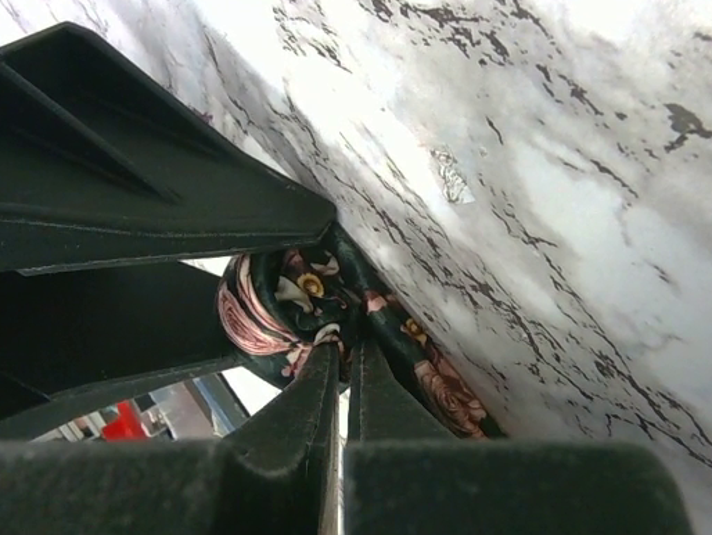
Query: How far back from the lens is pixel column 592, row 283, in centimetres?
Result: 8.5
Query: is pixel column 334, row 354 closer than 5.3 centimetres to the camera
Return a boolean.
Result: False
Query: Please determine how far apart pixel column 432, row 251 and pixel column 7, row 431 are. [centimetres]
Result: 12.0
